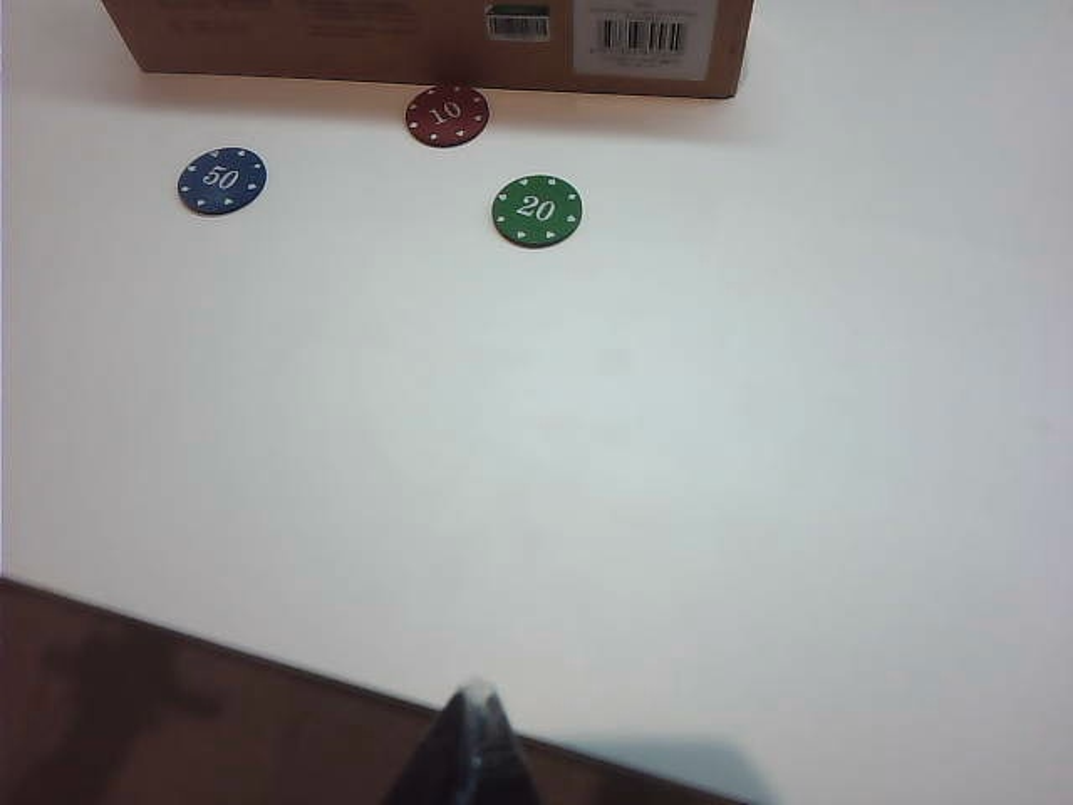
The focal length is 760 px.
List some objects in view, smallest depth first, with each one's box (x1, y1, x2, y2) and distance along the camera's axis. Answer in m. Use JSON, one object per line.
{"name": "green poker chip", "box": [491, 174, 582, 248], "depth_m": 0.325}
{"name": "brown cardboard box", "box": [104, 0, 753, 97], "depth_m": 0.336}
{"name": "blue poker chip", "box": [178, 148, 267, 215], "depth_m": 0.342}
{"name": "red poker chip", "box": [406, 86, 490, 148], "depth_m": 0.355}

